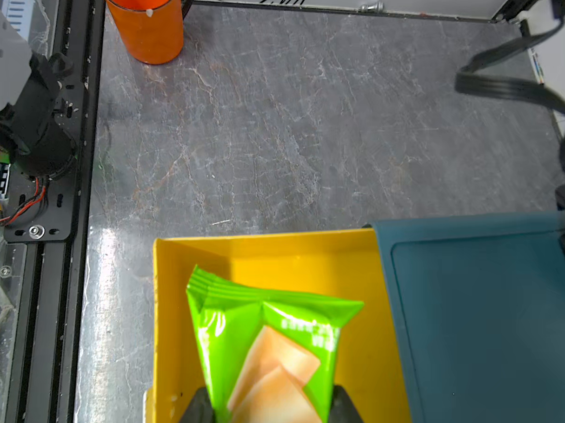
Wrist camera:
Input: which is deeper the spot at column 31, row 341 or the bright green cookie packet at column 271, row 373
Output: The spot at column 31, row 341 lies farther out.
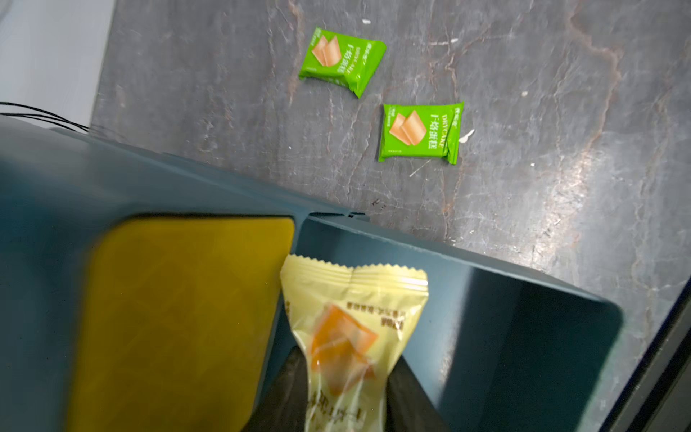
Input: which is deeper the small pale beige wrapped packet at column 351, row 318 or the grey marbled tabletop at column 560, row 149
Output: The grey marbled tabletop lies farther out.
